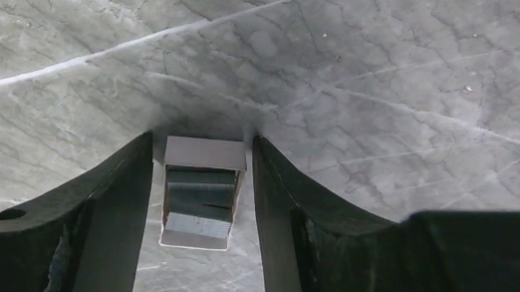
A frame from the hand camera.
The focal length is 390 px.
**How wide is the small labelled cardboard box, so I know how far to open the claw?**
2.8 cm

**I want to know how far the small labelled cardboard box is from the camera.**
14.7 cm

